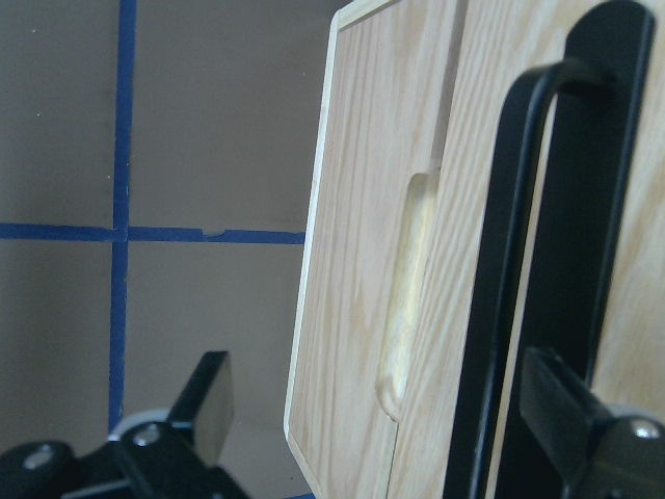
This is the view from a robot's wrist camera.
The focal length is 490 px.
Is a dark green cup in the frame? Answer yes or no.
No

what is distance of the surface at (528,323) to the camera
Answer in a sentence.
I'd estimate 16.0cm.

